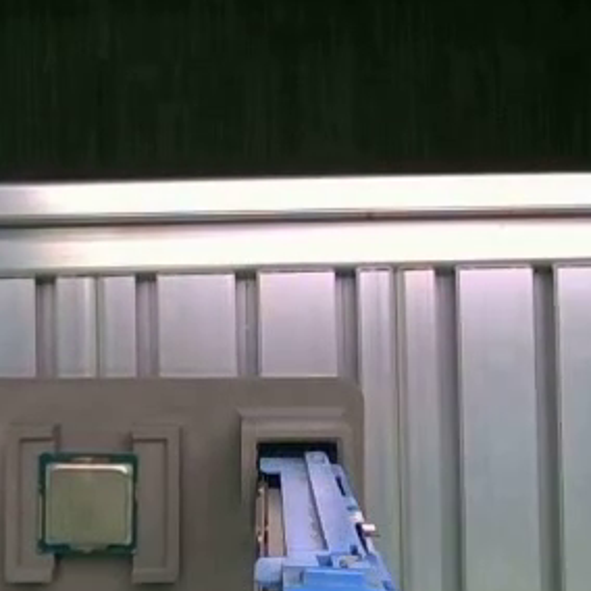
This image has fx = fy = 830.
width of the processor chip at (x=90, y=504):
35 mm.
